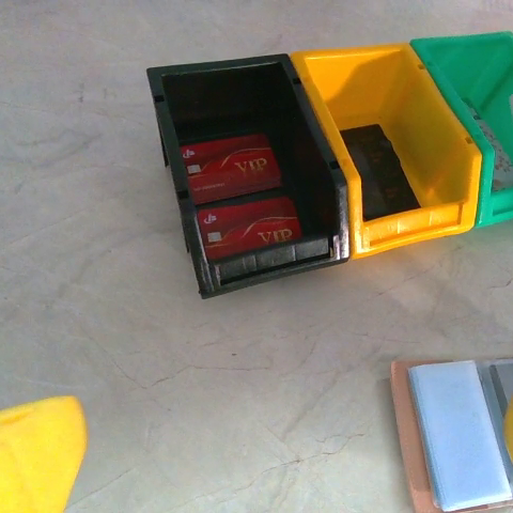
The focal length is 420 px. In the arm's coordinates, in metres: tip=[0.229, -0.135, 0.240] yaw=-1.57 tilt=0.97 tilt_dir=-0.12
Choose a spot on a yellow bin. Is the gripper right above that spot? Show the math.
Yellow bin: pixel (409, 159)
Spot straight below the gripper: (237, 464)
Error right in the picture ≈ 0.155 m
Error up in the picture ≈ 0.272 m
Picture right, in the arm's axes = (cos(yaw), sin(yaw)) = (cos(-1.57), sin(-1.57)) = (0.001, -1.000)
Picture up, in the arm's axes = (-sin(yaw), cos(yaw)) = (1.000, 0.001)
Move = error right × picture right + error up × picture up = 0.155 × (0.001, -1.000) + 0.272 × (1.000, 0.001) = (0.272, -0.155) m
Goal = tip + move = (0.229, -0.135) + (0.272, -0.155) = (0.501, -0.290) m
Length of the move = √(0.272² + (-0.155)²) = 0.313 m
Lined up (within 0.02 m)? 0.313 ≥ 0.02, so no
